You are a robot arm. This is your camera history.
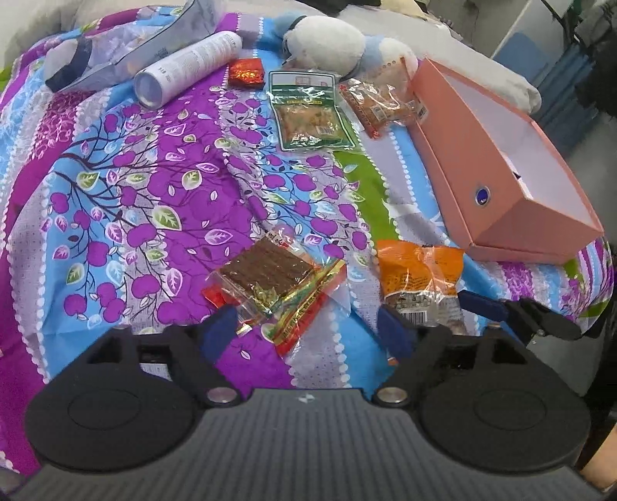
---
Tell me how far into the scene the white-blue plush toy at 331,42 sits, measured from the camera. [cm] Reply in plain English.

The white-blue plush toy at 331,42 has a depth from the camera of 37.7 cm.

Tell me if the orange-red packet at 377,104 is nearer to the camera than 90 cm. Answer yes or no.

Yes.

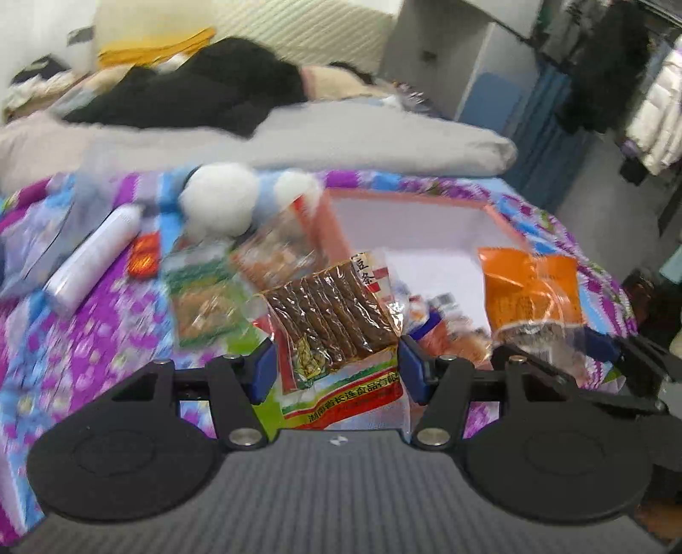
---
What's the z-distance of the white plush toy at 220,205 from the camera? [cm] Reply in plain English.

The white plush toy at 220,205 is at a depth of 44.4 cm.

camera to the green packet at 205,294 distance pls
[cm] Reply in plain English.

Seen from the camera, the green packet at 205,294 lies at a depth of 40.4 cm.

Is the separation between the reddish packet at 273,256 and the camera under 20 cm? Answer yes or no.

No.

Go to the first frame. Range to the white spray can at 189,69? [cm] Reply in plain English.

The camera is separated from the white spray can at 189,69 by 30.7 cm.

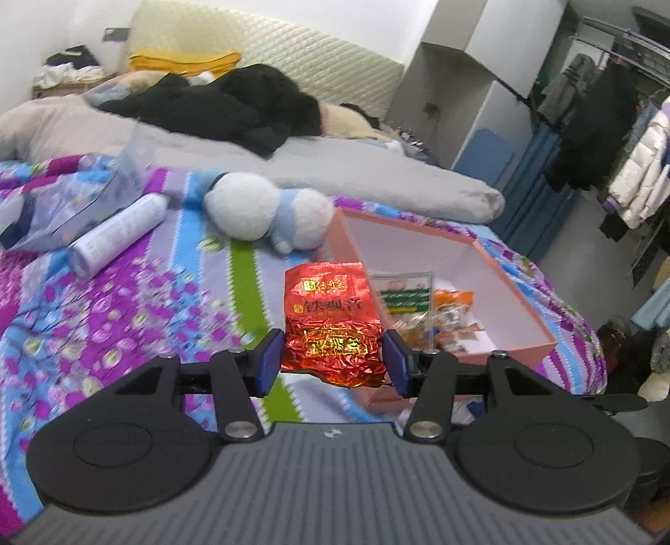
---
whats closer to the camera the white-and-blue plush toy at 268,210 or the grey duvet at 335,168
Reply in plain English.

Of the white-and-blue plush toy at 268,210 and the grey duvet at 335,168, nearest the camera position is the white-and-blue plush toy.

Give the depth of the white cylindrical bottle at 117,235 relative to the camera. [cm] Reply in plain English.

Looking through the camera, the white cylindrical bottle at 117,235 is about 38.4 cm away.

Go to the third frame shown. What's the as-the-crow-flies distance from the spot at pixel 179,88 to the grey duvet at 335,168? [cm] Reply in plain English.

The spot at pixel 179,88 and the grey duvet at 335,168 sit about 50.8 cm from each other.

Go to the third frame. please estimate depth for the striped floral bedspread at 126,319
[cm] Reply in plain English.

The range from the camera to the striped floral bedspread at 126,319 is 31.7 cm.

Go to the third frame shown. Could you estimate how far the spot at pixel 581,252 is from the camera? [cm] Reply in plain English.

The scene depth at the spot at pixel 581,252 is 188.5 cm.

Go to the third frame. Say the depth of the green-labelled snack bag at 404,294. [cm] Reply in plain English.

The scene depth at the green-labelled snack bag at 404,294 is 41.6 cm.

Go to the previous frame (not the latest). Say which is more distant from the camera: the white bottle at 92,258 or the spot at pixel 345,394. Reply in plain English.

Of the white bottle at 92,258 and the spot at pixel 345,394, the more remote from the camera is the white bottle at 92,258.

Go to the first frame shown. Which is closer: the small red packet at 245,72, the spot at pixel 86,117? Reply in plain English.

The nearer to the camera, of the small red packet at 245,72 and the spot at pixel 86,117, is the spot at pixel 86,117.

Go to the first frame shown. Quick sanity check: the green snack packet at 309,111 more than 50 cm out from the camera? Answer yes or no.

No.

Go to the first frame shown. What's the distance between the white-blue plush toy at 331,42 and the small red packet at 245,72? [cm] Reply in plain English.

The distance from the white-blue plush toy at 331,42 to the small red packet at 245,72 is 14.5 cm.

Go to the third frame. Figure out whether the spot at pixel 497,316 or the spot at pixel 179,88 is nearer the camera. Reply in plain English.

Out of the spot at pixel 179,88 and the spot at pixel 497,316, closest to the camera is the spot at pixel 497,316.

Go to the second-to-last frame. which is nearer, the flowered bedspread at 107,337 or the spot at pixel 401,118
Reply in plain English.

From the camera's viewpoint, the closer of the flowered bedspread at 107,337 and the spot at pixel 401,118 is the flowered bedspread at 107,337.

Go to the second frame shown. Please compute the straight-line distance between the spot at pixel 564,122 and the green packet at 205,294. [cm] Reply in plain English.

In the real scene, the spot at pixel 564,122 and the green packet at 205,294 are separated by 174.1 cm, point to point.

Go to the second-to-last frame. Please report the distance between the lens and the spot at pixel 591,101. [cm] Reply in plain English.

The camera sees the spot at pixel 591,101 at a depth of 98.2 cm.

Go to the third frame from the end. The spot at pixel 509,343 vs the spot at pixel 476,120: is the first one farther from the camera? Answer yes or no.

No.

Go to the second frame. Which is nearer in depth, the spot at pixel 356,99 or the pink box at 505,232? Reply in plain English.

Of the spot at pixel 356,99 and the pink box at 505,232, the one in front from the camera's view is the pink box at 505,232.

